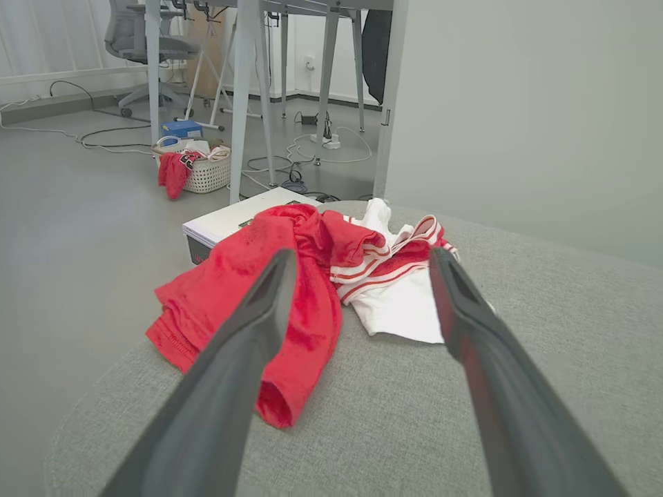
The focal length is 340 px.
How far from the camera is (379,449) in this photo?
225 millimetres

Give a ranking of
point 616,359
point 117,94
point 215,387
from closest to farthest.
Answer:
1. point 215,387
2. point 616,359
3. point 117,94

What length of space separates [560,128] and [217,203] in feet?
3.793

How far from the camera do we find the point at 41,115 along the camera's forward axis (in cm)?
234.2

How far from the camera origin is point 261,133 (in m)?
2.147

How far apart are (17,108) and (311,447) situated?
294.7 centimetres

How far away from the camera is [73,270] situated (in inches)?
39.30

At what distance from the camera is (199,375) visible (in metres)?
0.067

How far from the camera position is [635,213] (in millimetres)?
577

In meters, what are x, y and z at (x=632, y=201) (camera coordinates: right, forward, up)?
(0.547, 0.570, 0.086)

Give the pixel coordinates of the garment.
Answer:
[313,304]

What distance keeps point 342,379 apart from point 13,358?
0.865 metres

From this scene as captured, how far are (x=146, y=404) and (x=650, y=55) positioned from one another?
785 millimetres

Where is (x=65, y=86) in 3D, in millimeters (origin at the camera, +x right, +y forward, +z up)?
(-1883, 2366, 1150)

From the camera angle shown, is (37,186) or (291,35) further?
(291,35)

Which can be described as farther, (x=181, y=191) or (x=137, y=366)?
(x=181, y=191)

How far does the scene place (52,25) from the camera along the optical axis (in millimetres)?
2155

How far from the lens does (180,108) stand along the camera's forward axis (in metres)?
2.401
